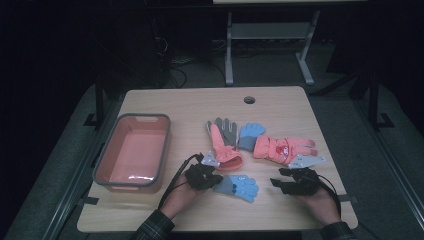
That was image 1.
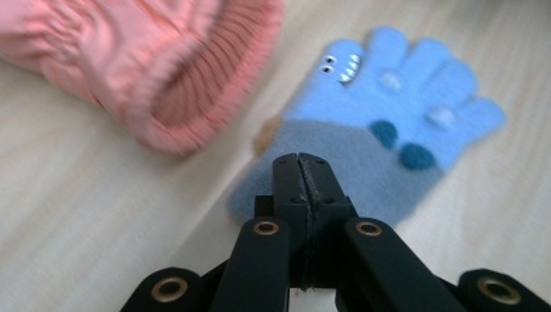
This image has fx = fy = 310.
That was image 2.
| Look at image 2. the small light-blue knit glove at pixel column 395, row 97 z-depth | 14.7 centimeters |
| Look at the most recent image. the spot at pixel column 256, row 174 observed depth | 12.6 centimeters |
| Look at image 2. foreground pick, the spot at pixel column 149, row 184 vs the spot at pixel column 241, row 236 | The spot at pixel column 241, row 236 |
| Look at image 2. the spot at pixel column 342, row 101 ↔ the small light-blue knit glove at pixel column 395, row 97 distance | 2.7 centimeters |
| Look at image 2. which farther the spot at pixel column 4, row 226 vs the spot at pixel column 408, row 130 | The spot at pixel column 408, row 130 |
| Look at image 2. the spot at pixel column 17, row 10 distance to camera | 9.7 centimeters |
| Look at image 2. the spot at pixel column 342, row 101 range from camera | 14.3 centimeters |
